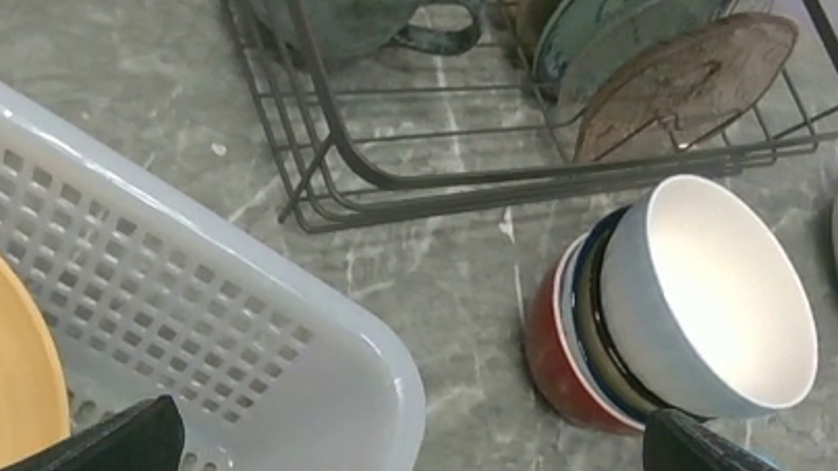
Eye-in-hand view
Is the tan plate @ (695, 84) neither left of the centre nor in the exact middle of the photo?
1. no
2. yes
2
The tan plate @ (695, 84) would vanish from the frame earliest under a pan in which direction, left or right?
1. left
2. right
1
